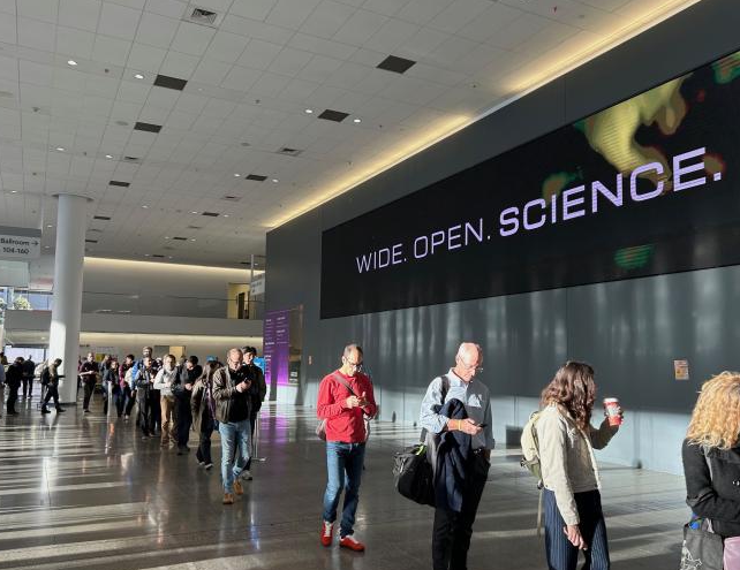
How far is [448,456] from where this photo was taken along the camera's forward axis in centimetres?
371

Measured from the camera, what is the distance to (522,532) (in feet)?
17.2

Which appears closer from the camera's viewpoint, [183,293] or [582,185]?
[582,185]

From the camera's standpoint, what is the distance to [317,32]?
963 centimetres

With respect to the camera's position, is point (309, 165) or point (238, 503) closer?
point (238, 503)

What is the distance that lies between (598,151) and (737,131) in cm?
215

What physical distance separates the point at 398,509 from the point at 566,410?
3532 millimetres

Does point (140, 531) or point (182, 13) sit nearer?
point (140, 531)

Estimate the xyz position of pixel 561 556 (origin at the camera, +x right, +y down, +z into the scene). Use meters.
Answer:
(0.87, 1.23, 2.85)

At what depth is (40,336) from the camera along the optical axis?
28.0m

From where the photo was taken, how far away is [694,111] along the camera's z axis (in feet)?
26.6

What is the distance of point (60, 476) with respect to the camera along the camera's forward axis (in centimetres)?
759

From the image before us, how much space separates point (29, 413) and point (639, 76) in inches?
608

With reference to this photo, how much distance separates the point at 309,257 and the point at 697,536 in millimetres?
17812

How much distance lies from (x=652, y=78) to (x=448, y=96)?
3992 millimetres

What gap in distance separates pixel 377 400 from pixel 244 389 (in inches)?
393

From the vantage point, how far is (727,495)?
263 cm

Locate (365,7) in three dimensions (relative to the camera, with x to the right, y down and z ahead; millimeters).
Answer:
(-50, -3797, 8899)

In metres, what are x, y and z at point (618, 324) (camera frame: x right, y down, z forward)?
(3.55, 0.56, 9.06)

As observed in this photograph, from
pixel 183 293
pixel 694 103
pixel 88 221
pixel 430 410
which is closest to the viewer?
pixel 430 410

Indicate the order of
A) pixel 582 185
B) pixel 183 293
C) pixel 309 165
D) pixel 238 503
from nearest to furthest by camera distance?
pixel 238 503 < pixel 582 185 < pixel 309 165 < pixel 183 293

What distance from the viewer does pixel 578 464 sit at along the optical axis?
2.91m

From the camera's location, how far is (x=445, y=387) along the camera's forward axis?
3.82 m
